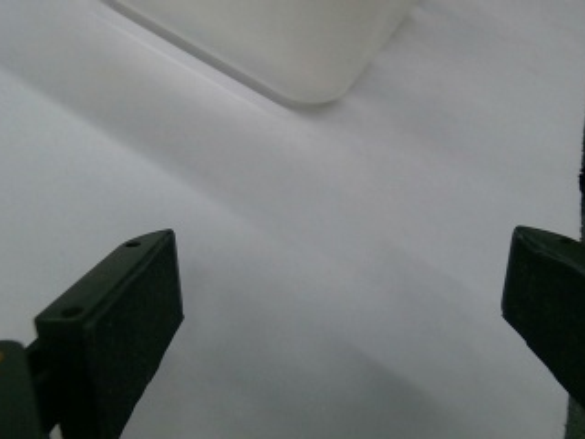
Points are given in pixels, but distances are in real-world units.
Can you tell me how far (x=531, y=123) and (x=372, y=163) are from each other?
11.6cm

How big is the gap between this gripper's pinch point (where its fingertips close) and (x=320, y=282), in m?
0.032

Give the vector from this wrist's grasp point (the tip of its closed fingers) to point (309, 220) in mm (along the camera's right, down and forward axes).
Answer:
(-7, -6, 40)

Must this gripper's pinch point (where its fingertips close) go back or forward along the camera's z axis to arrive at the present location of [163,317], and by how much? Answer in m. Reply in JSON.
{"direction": "back", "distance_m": 0.025}

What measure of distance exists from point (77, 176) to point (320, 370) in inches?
4.12

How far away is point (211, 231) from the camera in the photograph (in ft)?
0.460

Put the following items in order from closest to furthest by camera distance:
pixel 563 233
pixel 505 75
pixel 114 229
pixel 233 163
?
pixel 114 229
pixel 233 163
pixel 563 233
pixel 505 75

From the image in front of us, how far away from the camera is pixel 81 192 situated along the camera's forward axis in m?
0.137

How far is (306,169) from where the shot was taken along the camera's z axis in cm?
16.5

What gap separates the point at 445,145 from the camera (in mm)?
194

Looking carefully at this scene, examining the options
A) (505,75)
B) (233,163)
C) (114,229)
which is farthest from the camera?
(505,75)

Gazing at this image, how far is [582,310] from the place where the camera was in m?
0.071

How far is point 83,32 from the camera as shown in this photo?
17.6 centimetres

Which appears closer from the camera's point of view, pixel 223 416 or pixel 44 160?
pixel 223 416

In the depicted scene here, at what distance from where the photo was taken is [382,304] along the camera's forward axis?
140mm

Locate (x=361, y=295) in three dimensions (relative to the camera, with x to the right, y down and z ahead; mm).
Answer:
(24, 27, 140)

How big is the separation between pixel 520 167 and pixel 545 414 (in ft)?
0.389

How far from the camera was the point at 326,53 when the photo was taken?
15.1cm

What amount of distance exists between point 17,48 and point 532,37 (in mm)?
312

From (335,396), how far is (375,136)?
116mm

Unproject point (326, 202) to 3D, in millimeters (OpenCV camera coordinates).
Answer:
(14, -7, 159)

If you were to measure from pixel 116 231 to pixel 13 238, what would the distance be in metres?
0.028

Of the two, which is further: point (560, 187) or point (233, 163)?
point (560, 187)

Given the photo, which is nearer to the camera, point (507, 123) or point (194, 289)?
point (194, 289)

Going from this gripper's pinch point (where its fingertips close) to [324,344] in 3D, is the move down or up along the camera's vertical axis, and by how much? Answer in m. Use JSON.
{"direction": "down", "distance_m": 0.034}

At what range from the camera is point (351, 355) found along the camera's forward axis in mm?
128

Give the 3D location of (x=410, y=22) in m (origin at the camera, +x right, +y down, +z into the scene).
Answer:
(0.075, -0.125, 0.249)
